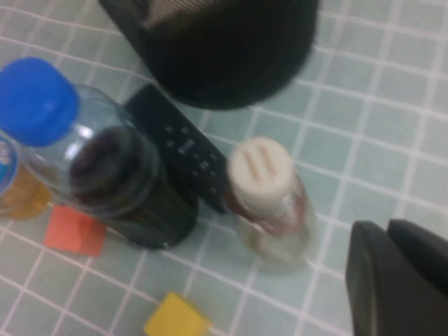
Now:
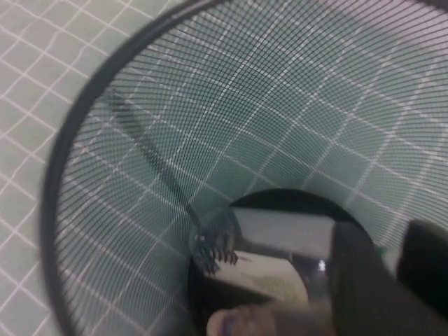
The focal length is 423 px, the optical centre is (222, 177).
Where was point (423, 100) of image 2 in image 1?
out of view
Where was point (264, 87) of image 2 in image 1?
out of view
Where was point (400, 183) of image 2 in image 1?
out of view
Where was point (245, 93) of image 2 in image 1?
out of view
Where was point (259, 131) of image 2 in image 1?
out of view
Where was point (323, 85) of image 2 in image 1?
out of view
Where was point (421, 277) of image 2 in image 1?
on the gripper
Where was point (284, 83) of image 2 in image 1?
out of view
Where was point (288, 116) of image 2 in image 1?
out of view
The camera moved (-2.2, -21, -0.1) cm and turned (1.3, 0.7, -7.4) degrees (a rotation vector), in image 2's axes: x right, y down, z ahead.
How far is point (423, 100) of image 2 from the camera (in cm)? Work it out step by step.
Match in image 1: out of view, so can't triangulate
Estimated depth ≈ 56.9 cm
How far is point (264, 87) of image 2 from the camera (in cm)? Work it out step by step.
Match in image 1: out of view, so can't triangulate
Estimated depth ≈ 65.1 cm
